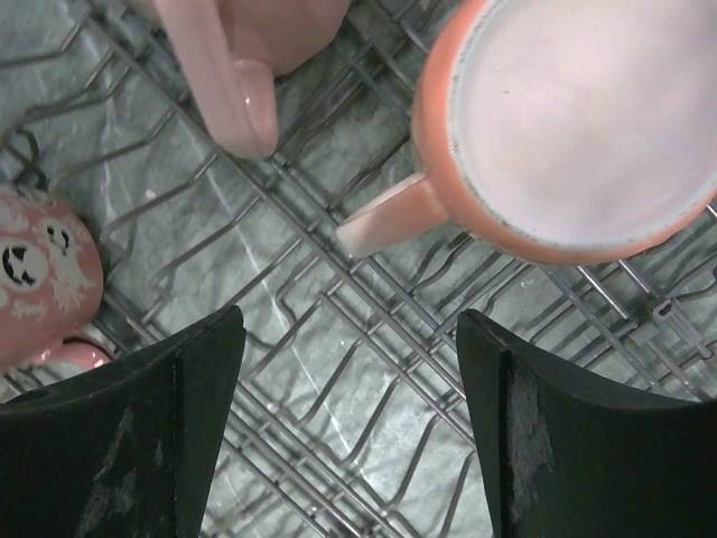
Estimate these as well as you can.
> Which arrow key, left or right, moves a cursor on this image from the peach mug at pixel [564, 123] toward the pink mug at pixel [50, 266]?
left
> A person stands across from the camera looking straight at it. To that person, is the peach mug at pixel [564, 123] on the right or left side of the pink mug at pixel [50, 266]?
left
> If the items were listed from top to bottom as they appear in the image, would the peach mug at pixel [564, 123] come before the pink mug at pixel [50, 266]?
yes
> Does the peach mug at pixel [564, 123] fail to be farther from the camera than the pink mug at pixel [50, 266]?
yes
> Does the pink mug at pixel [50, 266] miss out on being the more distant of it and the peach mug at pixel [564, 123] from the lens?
no
